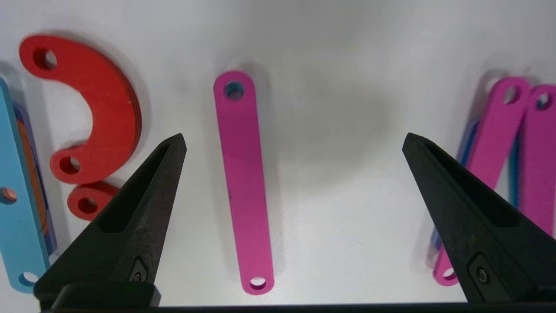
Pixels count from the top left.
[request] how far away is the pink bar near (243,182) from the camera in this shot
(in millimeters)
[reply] Roughly 147 mm
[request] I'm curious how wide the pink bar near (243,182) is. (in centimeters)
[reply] Roughly 2.0 cm
